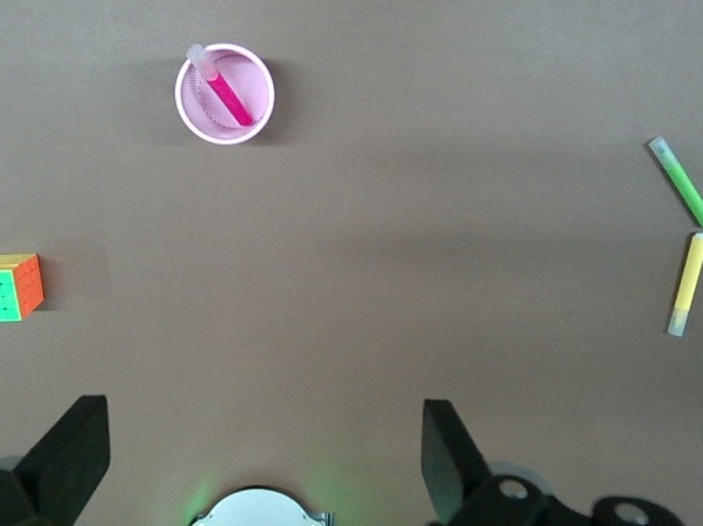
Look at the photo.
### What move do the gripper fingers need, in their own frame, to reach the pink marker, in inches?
Shift 3.0 inches to the left, 7.3 inches up and 12.4 inches forward.

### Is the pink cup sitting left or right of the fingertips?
Going by the photo, left.

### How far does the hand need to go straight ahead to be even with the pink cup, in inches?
Around 16.3 inches forward.

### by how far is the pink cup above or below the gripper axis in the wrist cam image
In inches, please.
Move 5.8 inches up.

